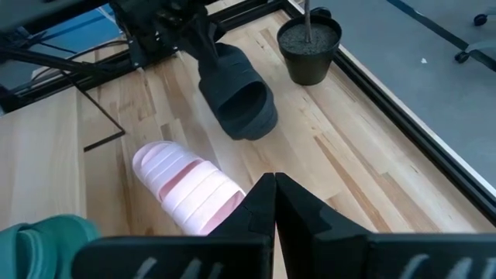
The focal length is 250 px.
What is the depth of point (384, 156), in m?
0.44
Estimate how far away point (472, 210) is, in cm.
36.9
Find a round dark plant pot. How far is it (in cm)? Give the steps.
Position in the image: (307, 63)
Edge pixels: (283, 56), (338, 42)
Apparent span = √((338 - 283)² + (56 - 42)²) = 57 px
Actual span ≈ 10.5 cm
Depth = focal length · actual span / apparent span = 250 · 10.5 / 57 = 46.1 cm
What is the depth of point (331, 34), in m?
0.49
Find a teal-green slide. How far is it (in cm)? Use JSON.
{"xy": [40, 245], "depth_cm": 23.6}
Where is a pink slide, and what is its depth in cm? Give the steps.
Position in the image: (198, 196)
Edge pixels: (161, 205), (205, 161)
Apparent span = √((205 - 161)² + (205 - 161)²) = 62 px
Actual span ≈ 8.8 cm
Depth = focal length · actual span / apparent span = 250 · 8.8 / 62 = 35.5 cm
